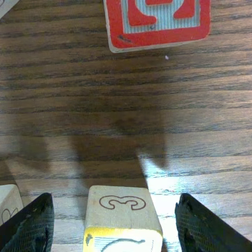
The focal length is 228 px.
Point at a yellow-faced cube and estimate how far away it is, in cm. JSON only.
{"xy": [122, 213], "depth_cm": 9.1}
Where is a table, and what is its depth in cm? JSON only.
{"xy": [98, 105], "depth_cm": 10.2}
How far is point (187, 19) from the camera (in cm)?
6.6
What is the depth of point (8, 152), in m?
0.11
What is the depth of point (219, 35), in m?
0.10
